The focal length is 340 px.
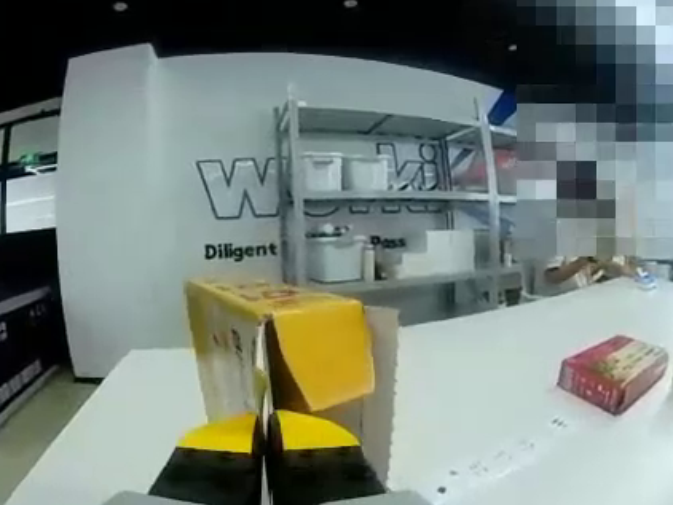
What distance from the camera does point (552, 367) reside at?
58.0cm

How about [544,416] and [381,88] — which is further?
[381,88]

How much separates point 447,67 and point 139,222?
3.094m

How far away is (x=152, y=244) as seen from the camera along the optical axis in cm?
212.3

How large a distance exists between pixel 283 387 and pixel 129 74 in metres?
2.855

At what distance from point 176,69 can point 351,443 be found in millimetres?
2827

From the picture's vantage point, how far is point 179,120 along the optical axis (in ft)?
7.136

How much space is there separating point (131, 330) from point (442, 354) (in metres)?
2.194

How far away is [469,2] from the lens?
2.079m

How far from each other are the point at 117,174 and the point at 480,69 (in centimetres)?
353.1

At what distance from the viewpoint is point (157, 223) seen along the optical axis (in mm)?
2134

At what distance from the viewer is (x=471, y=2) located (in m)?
2.076

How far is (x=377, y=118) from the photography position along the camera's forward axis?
2.337m

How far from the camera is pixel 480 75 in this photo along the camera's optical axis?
9.877 ft

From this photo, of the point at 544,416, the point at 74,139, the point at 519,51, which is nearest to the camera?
the point at 544,416

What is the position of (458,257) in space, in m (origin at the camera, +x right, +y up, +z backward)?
(0.893, -0.031, -2.362)

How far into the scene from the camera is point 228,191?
229.0 centimetres

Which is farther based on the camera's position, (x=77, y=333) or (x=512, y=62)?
(x=512, y=62)

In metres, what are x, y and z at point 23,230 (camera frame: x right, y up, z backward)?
(-2.773, 0.228, -2.067)

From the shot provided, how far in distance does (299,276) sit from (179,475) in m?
2.166

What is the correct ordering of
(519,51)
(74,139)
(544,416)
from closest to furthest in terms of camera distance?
(544,416)
(74,139)
(519,51)

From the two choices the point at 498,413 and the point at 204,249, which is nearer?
the point at 498,413

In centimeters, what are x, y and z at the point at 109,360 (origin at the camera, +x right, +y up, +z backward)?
(-166.2, -81.8, -201.7)
